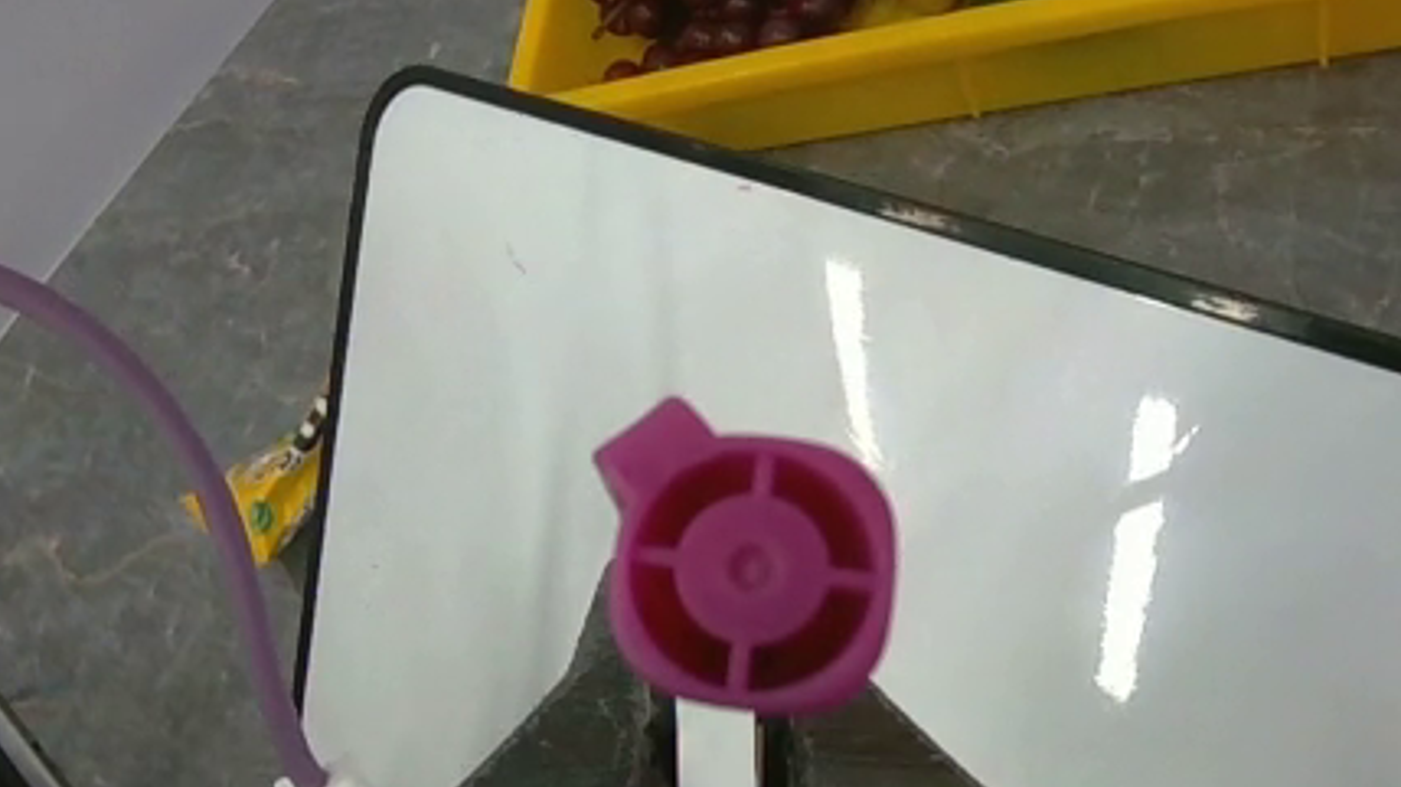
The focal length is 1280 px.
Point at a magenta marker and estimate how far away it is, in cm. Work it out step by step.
Pixel: (752, 576)
Edge pixels: (618, 556), (893, 556)
Size in the image = 893 - 618 = 275 px
True size: about 1.8 cm
Depth = focal length * true size / size in the image = 1280 * 1.8 / 275 = 8.4 cm
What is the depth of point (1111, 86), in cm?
47.5
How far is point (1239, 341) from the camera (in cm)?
22.8
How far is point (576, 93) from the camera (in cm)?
50.6
